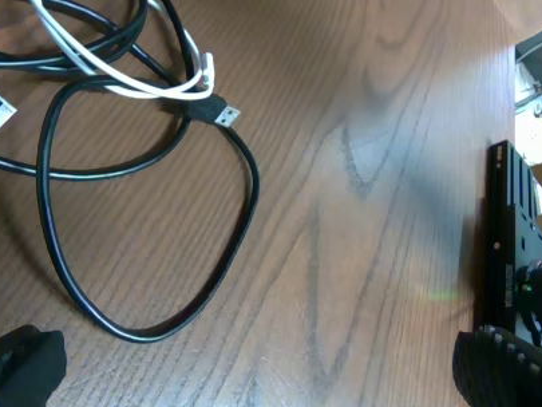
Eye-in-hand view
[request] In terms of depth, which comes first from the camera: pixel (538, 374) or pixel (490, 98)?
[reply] Pixel (538, 374)
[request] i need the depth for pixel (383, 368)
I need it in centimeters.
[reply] 27.9 cm
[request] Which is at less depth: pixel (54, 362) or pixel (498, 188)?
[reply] Pixel (54, 362)
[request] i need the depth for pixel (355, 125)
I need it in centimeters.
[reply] 34.2 cm
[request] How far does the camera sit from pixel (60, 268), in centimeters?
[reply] 16.7 cm
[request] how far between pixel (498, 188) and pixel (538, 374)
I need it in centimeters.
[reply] 44.2 cm
